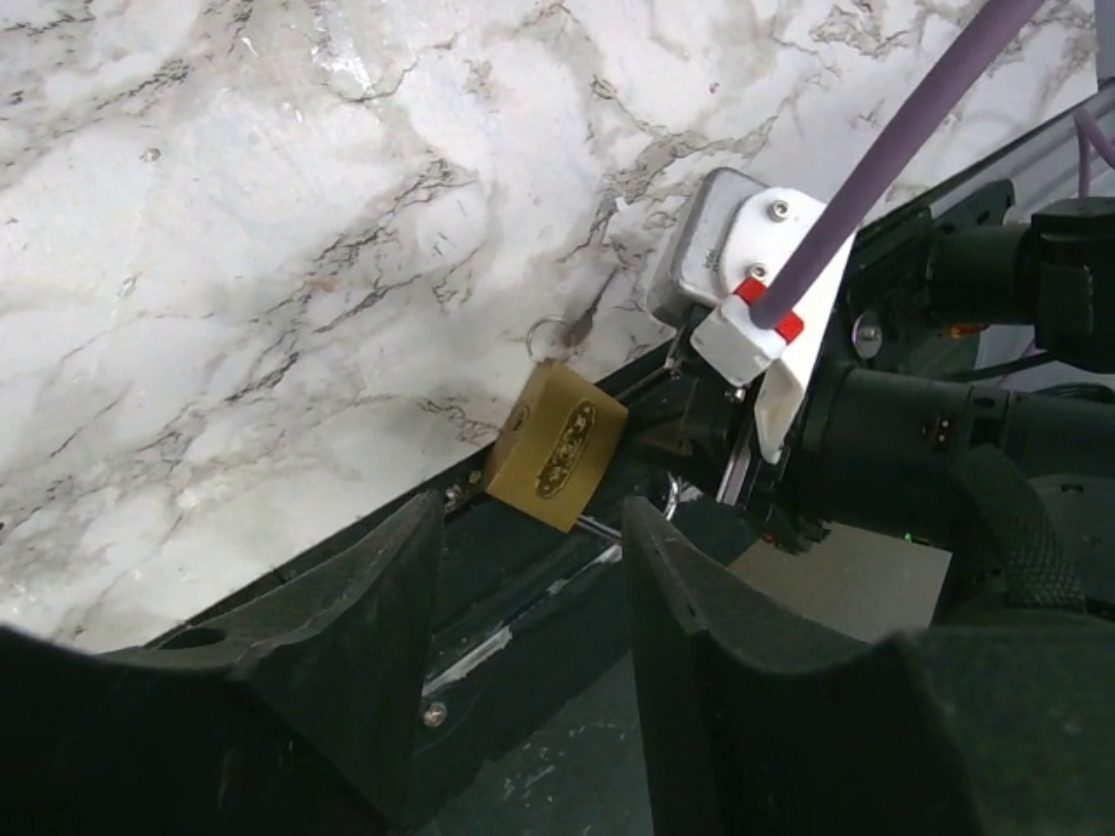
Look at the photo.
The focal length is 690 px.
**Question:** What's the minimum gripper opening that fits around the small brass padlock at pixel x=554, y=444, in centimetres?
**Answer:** Close to 5.2cm.

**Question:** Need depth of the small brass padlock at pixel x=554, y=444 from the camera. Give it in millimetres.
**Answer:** The camera is 305mm from the small brass padlock at pixel x=554, y=444.

